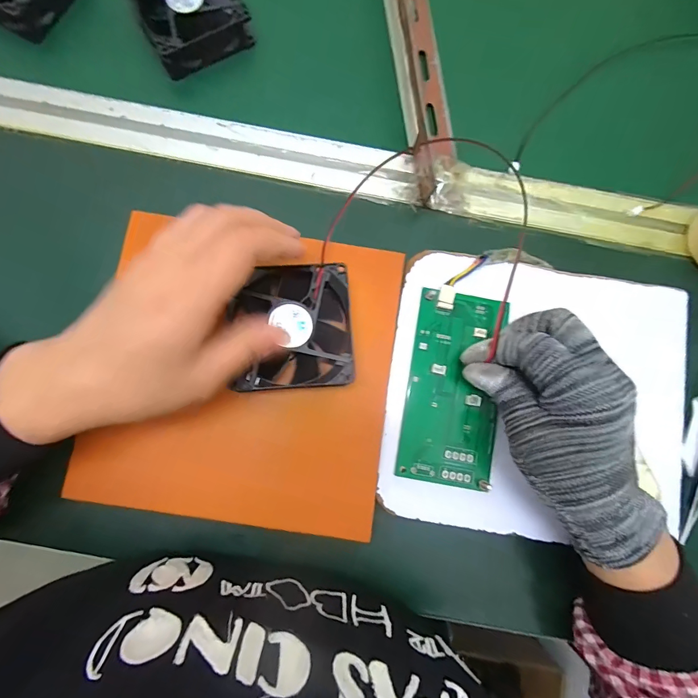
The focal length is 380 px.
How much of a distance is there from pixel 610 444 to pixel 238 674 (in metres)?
0.21

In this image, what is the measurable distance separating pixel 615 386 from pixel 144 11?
43.0 centimetres

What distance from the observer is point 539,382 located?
22.4cm

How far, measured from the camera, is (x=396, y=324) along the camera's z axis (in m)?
0.28

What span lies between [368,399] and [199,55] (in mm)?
310

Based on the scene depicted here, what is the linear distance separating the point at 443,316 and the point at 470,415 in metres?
0.07

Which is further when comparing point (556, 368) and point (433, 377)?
point (433, 377)

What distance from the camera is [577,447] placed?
0.21 meters

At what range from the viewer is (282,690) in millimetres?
174

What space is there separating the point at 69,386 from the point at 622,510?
290mm

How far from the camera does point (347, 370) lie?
0.24 metres

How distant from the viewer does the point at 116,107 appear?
11.58 inches

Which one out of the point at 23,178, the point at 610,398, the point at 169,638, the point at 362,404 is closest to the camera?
the point at 169,638

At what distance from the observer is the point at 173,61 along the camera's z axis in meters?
0.30

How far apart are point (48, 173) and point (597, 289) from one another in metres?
0.68

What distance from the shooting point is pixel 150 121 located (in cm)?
29.6

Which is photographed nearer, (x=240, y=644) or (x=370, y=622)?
(x=240, y=644)

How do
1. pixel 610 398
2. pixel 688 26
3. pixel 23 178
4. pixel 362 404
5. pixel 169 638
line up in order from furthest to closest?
pixel 23 178, pixel 688 26, pixel 362 404, pixel 610 398, pixel 169 638

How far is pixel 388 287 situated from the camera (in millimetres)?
278

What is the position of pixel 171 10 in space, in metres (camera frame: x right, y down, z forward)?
(-0.140, -0.267, 0.287)

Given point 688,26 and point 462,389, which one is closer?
point 462,389

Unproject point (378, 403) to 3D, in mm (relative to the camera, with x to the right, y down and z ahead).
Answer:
(20, 38, 267)

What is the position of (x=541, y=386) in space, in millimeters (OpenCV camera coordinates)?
(109, 21, 223)
